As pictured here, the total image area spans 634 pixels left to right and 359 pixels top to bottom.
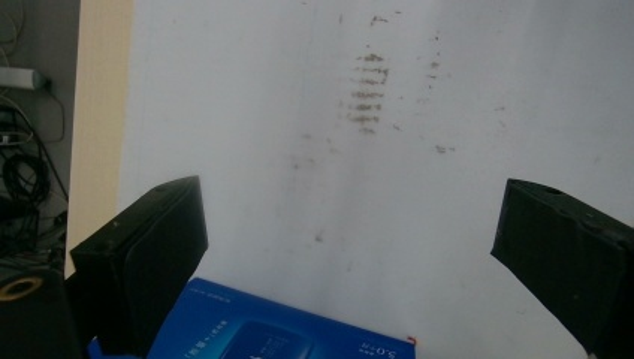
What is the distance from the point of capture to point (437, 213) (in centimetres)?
29.8

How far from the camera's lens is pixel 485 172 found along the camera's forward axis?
285 millimetres

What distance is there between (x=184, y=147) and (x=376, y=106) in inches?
8.17

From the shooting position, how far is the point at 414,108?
29.3cm

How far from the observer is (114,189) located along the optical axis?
39.7 centimetres

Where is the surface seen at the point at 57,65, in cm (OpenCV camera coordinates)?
(-95.9, -42.4, 119.2)

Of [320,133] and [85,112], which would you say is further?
[85,112]

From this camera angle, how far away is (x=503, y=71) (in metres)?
0.274

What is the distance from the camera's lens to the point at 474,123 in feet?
0.928

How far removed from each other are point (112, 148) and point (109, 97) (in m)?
0.061

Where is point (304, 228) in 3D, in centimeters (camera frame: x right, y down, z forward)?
(-1.2, 5.0, 32.8)

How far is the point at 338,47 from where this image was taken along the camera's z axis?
0.303 metres

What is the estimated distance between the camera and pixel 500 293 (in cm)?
29.2

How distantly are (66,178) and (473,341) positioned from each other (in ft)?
4.770

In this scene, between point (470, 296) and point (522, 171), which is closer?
point (522, 171)

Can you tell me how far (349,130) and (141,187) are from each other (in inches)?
9.70
